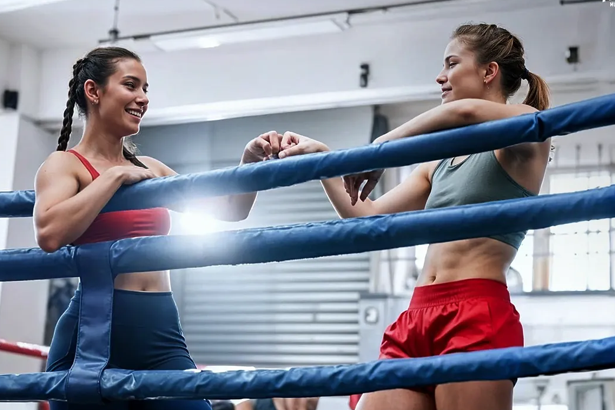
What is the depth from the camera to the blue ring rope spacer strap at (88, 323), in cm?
153.2
